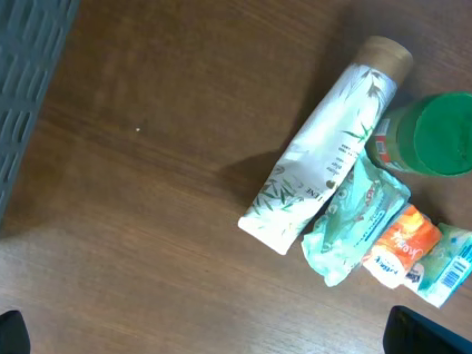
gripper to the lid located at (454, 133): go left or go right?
right
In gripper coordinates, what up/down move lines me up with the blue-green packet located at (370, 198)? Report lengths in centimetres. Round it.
down 7 centimetres
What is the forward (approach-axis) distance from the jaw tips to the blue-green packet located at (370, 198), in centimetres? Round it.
~23 centimetres
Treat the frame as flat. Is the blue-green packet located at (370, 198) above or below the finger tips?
above
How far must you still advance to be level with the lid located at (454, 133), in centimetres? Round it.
~20 centimetres
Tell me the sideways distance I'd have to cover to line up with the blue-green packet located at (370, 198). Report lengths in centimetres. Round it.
right 15 centimetres
